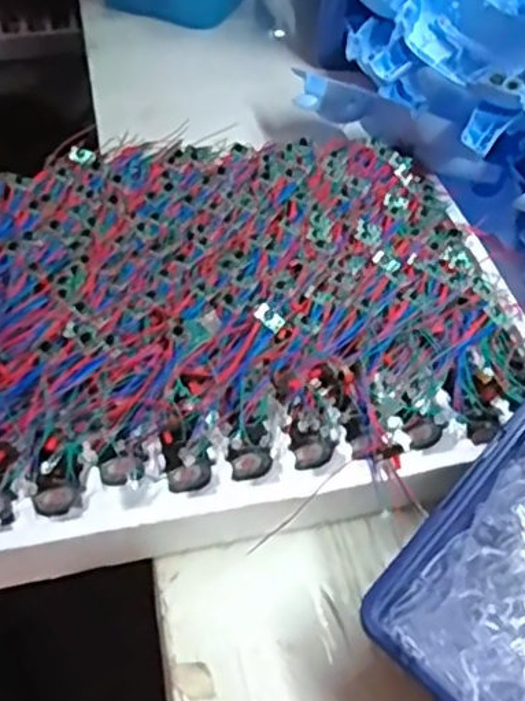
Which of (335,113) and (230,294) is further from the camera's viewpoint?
(335,113)

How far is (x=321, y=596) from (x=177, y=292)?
7.35 inches

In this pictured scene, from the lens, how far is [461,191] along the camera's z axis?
22.70 inches

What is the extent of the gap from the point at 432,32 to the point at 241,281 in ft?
0.773

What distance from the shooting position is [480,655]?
357 mm

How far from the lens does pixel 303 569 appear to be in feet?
1.353

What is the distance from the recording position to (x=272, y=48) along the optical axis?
29.72 inches

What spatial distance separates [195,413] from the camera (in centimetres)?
42.0

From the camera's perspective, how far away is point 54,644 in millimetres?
647

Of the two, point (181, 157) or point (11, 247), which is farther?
point (181, 157)

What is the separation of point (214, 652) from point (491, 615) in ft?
0.430

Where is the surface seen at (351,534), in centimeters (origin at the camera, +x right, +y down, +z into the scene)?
(4.8, 9.8, 42.9)

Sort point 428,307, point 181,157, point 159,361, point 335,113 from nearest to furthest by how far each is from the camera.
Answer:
1. point 159,361
2. point 428,307
3. point 181,157
4. point 335,113

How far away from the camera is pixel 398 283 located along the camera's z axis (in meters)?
0.478

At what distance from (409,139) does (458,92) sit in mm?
49

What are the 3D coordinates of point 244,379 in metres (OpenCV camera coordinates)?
(-0.010, 0.015, 0.431)

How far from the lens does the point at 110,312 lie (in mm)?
445

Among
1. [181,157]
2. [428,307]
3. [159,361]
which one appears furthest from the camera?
[181,157]

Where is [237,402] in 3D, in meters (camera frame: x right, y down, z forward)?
(-0.013, 0.028, 0.426)

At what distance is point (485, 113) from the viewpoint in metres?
0.518

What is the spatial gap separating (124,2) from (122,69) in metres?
0.133

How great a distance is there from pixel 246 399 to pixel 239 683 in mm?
137
